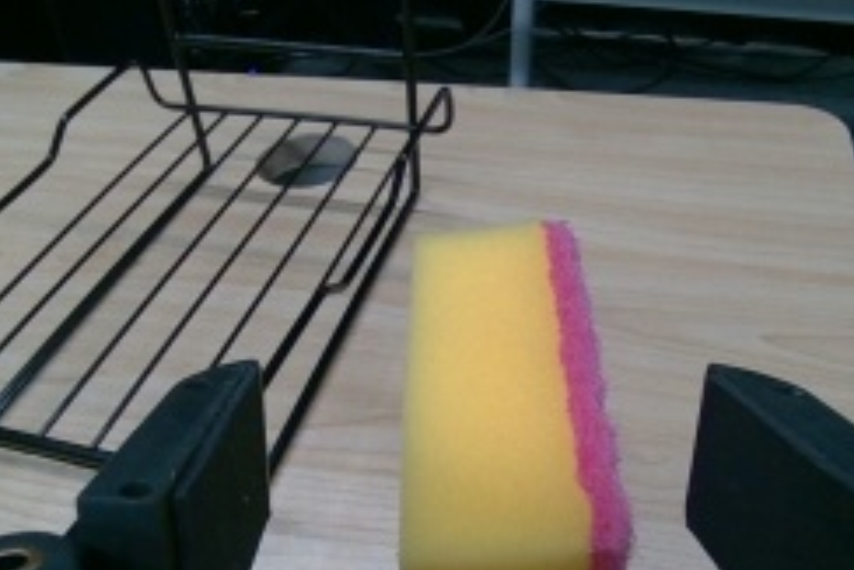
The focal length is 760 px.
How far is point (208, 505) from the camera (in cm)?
7.9
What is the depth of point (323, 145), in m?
0.373
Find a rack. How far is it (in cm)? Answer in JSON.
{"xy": [236, 208], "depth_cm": 34.2}
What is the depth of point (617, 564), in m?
0.095
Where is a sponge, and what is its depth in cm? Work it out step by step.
Location: (516, 515)
Endpoints: (404, 508), (628, 508)
Size in pixels = 628 - 404 = 224 px
Physical size ~ 2.9 cm
Distance = focal length * physical size / size in pixels = 760 * 2.9 / 224 = 9.8 cm
